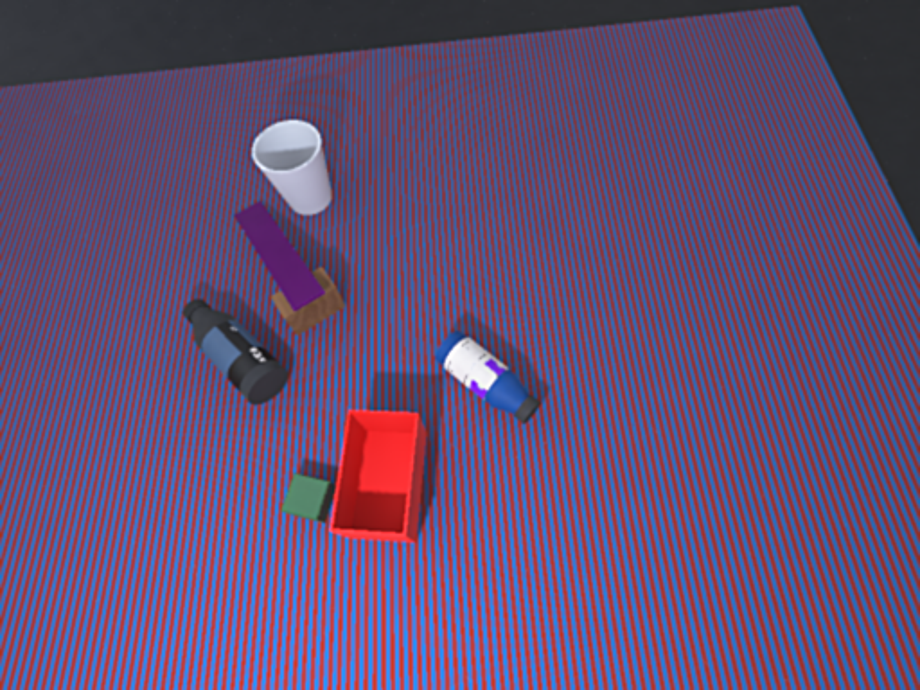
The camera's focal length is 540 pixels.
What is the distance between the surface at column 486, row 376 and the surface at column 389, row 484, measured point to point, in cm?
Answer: 15.7
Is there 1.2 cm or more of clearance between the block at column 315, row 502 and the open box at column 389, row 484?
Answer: yes
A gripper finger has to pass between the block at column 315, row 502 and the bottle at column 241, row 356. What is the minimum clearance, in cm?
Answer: 10.0
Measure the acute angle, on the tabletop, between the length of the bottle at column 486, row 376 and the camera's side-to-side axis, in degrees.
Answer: 42
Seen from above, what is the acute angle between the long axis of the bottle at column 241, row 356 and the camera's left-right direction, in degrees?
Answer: 44
